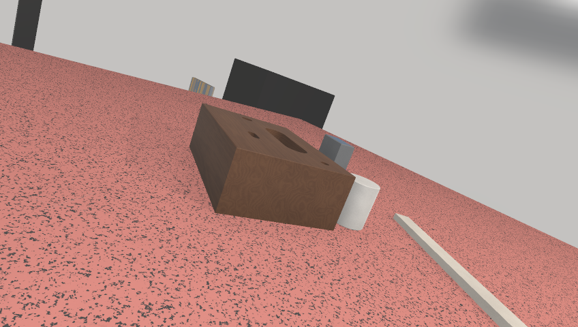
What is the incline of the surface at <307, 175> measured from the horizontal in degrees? 90°
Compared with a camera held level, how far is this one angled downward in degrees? 13°
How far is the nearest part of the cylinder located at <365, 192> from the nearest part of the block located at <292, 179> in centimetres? 1.3 centimetres
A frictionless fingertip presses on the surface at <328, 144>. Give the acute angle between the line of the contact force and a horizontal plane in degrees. 0°
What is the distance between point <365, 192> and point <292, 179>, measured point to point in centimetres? 8.9 centimetres
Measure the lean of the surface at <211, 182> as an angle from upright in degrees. 0°
